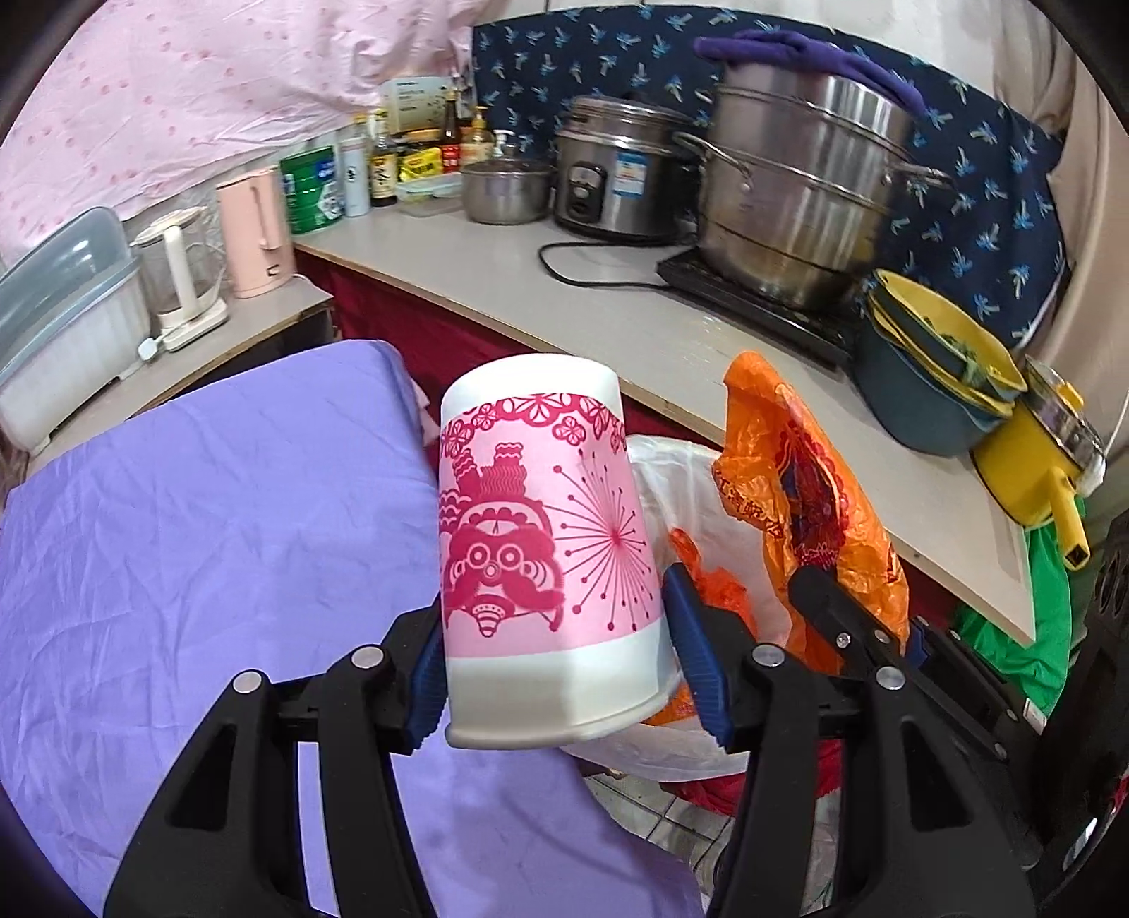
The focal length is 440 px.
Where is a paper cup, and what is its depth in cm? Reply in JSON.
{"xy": [554, 626], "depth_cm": 7.9}
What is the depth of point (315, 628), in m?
0.24
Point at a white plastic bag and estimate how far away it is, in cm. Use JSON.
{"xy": [676, 486], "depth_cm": 38.2}
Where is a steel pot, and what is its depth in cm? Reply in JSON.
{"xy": [507, 189], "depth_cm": 67.5}
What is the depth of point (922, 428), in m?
0.35
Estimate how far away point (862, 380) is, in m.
0.43
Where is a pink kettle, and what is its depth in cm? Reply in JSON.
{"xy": [252, 215], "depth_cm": 53.0}
